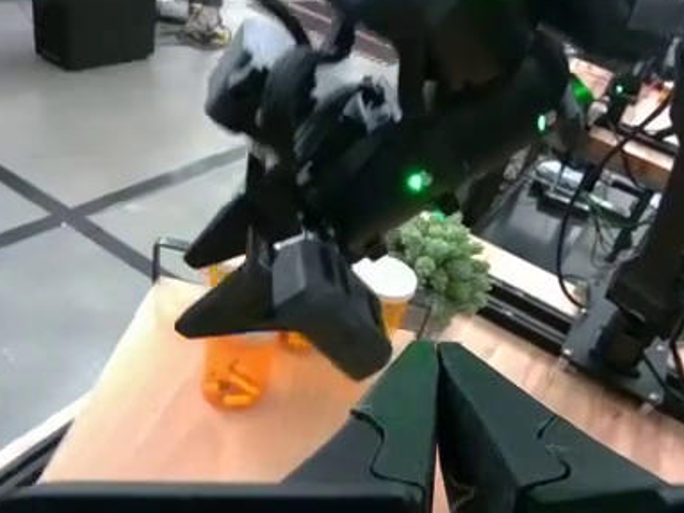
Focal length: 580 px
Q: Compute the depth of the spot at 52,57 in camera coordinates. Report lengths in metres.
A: Estimated at 3.219 m.
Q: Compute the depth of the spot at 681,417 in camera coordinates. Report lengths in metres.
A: Estimated at 0.635 m.
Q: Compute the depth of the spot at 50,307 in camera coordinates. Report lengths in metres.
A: Estimated at 1.756 m.
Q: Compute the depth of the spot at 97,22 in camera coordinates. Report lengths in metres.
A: Estimated at 3.167 m.
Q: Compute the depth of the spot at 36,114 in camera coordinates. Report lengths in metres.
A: Estimated at 2.715 m.
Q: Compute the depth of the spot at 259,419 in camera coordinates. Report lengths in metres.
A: Estimated at 0.348 m.
